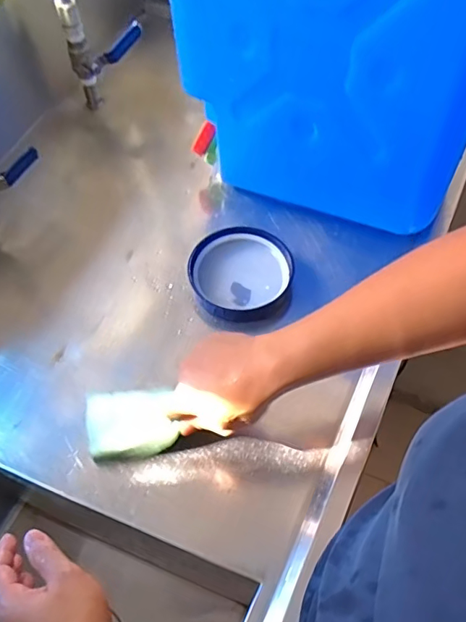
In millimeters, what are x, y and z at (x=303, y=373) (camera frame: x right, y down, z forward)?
(57, 53, 402)

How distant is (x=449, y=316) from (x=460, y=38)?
0.828 feet

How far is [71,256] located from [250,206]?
0.270 m

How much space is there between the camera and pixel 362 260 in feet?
2.126

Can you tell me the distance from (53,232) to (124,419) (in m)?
0.361

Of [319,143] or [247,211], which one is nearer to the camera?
[319,143]

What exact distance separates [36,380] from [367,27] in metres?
0.465

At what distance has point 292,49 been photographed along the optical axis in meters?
0.520

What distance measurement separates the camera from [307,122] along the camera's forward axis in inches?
22.69

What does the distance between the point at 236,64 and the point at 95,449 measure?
40.7cm

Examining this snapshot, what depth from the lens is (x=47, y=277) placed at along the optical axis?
29.96 inches

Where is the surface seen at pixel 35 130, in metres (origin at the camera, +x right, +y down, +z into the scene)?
(-0.281, -0.245, 0.811)

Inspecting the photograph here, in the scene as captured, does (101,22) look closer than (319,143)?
No

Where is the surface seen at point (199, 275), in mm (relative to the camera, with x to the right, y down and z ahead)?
(-38, -34, 618)

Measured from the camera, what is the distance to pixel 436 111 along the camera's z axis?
1.740ft

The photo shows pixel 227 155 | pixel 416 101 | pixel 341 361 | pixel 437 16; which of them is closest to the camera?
pixel 341 361

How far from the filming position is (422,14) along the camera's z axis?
0.465 metres

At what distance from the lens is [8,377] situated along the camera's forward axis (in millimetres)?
574

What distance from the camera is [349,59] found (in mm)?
506

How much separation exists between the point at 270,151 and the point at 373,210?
141 millimetres

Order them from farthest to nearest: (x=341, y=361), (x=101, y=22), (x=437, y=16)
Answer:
(x=101, y=22) → (x=437, y=16) → (x=341, y=361)

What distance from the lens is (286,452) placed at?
19.80 inches

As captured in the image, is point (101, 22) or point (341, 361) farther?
point (101, 22)
